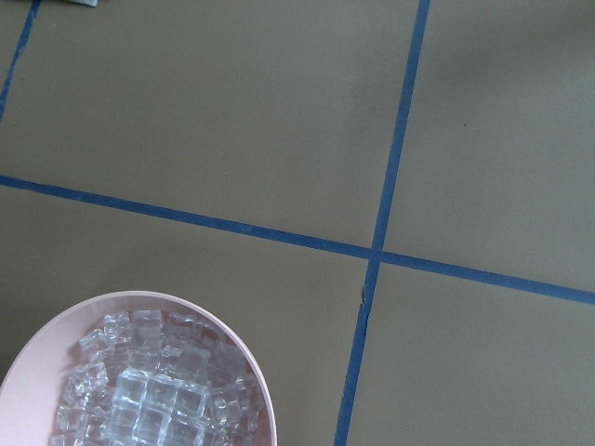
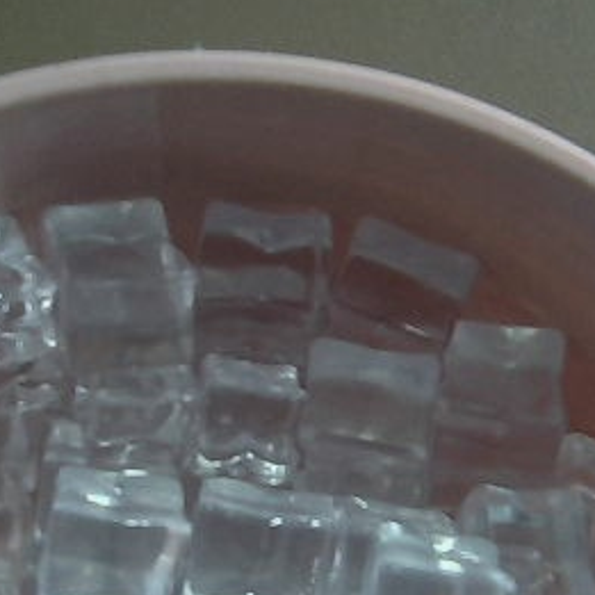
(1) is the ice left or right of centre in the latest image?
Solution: right
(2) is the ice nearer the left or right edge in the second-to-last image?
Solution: left
